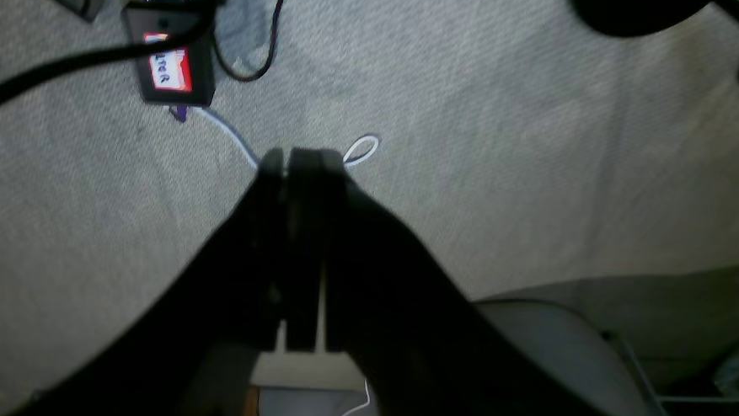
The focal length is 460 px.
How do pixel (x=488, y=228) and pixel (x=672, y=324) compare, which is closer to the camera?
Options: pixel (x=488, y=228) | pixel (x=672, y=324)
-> pixel (x=488, y=228)
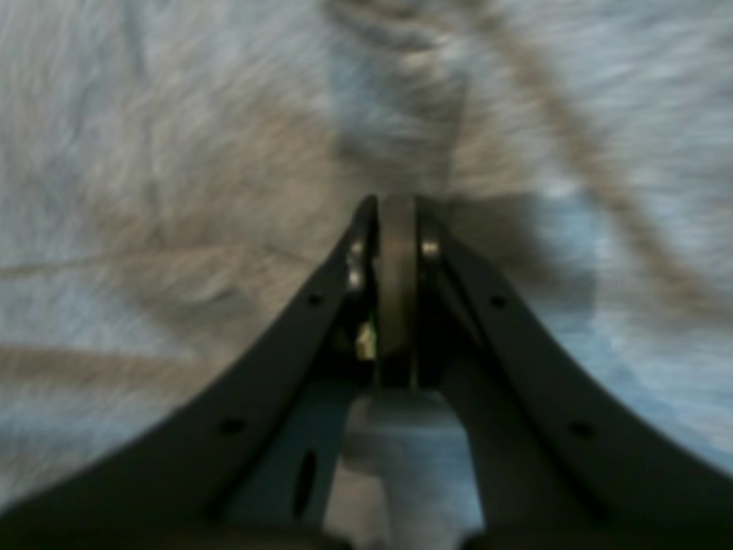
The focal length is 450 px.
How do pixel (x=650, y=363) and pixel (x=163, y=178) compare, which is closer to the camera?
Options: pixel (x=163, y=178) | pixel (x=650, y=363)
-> pixel (x=650, y=363)
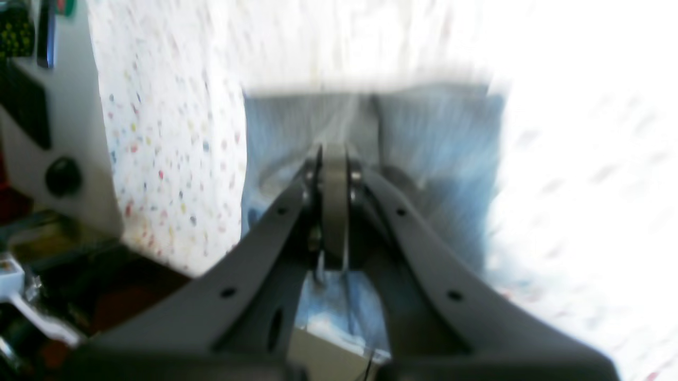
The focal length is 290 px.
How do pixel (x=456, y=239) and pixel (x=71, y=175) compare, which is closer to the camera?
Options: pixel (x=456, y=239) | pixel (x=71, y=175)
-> pixel (x=456, y=239)
